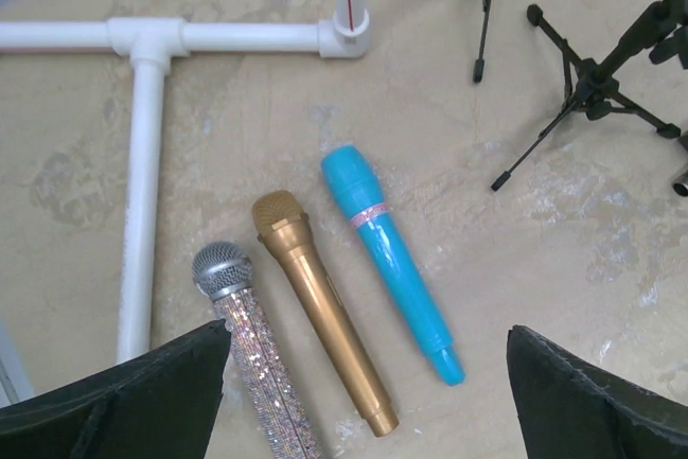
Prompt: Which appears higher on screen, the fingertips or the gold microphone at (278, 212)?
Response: In the frame, the gold microphone at (278, 212) appears higher than the fingertips.

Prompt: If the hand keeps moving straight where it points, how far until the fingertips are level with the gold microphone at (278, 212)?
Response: Around 208mm to go.

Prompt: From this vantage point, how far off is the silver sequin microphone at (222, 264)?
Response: Approximately 379mm.

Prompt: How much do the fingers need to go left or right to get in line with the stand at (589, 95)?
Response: Should be 181mm to the right.

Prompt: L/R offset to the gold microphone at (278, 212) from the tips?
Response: 89mm to the left to line up with the gold microphone at (278, 212).

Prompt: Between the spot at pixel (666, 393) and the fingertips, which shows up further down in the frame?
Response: The spot at pixel (666, 393) is further down in the frame.

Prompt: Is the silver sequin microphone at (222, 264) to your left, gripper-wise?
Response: yes

